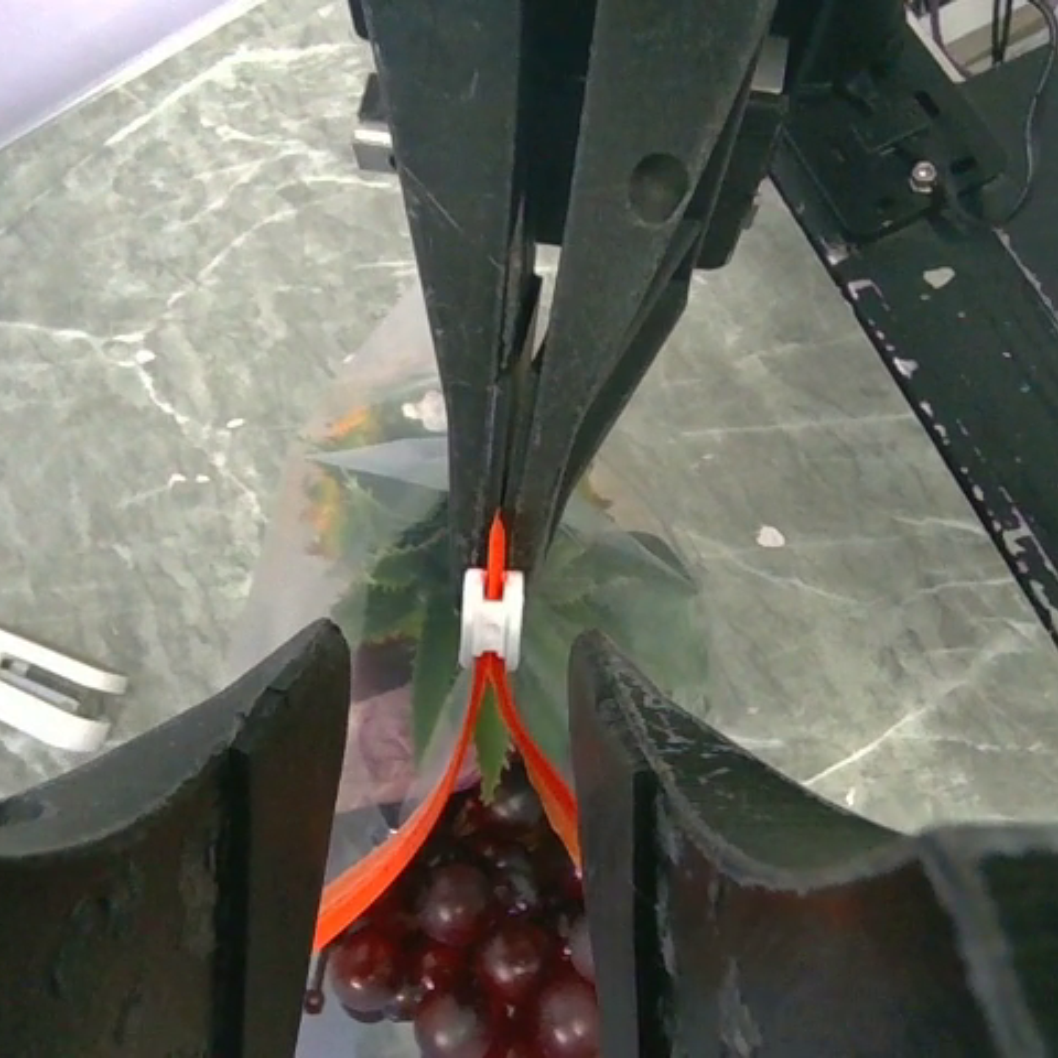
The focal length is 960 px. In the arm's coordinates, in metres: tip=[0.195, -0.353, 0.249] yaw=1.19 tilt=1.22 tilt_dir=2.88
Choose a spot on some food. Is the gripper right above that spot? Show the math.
Food: pixel (461, 959)
Going straight down, the gripper lands at: (678, 767)
Error right in the image ≈ -0.056 m
Error up in the image ≈ -0.063 m
Image right, in the arm's axes = (cos(yaw), sin(yaw)) = (cos(1.19), sin(1.19)) = (0.372, 0.928)
Image up, in the arm's axes = (-sin(yaw), cos(yaw)) = (-0.928, 0.372)
Move = error right × image right + error up × image up = -0.056 × (0.372, 0.928) + (-0.063) × (-0.928, 0.372) = (0.038, -0.075) m
New position = tip + move = (0.195, -0.353) + (0.038, -0.075) = (0.233, -0.428) m
Length of the move = √(0.038² + (-0.075)²) = 0.084 m
Lined up (within 0.02 m)? 0.084 ≥ 0.02, so no
